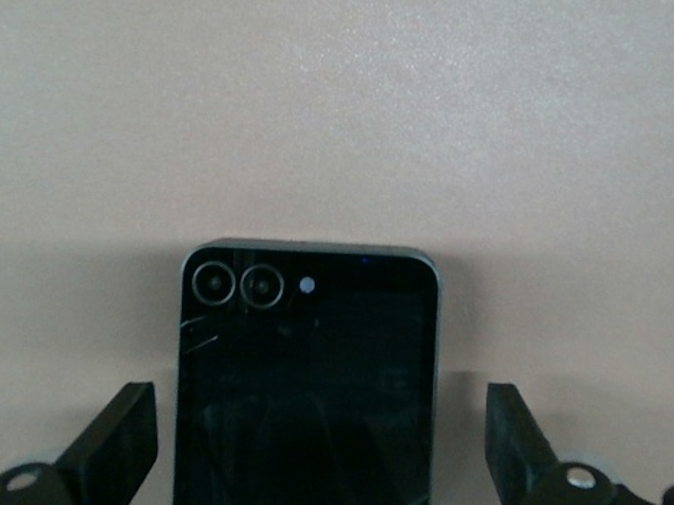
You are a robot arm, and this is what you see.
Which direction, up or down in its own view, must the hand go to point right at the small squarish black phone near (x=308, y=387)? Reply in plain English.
The answer is up.
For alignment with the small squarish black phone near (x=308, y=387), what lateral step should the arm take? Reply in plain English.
Roughly 0.1 inches left for the small squarish black phone near (x=308, y=387).
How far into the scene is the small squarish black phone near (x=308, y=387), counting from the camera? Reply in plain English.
5.7 inches.
